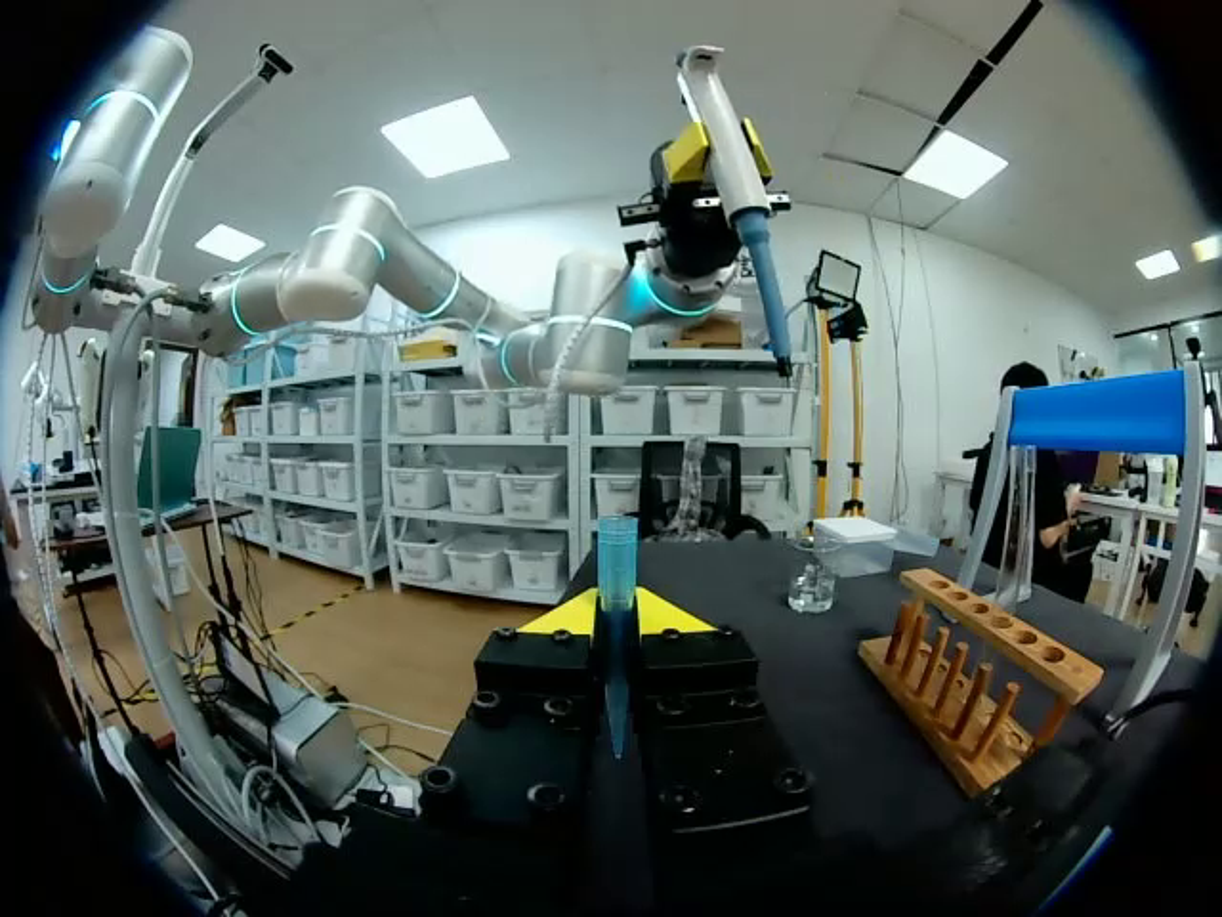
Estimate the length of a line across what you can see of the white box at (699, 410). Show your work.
True size: about 23.9 cm
Endpoints: (671, 410), (720, 410)
Size in pixels = 720 - 671 = 49 px
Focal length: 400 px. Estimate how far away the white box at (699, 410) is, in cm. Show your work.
Distance from the camera = focal length * true size / size in pixels = 400 * 23.9 / 49 = 195.1 cm
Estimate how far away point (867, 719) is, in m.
0.206
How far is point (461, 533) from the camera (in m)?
2.286
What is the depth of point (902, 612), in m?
0.253
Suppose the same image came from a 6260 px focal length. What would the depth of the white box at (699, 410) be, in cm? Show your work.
Distance from the camera = focal length * true size / size in pixels = 6260 * 23.9 / 49 = 3053.3 cm
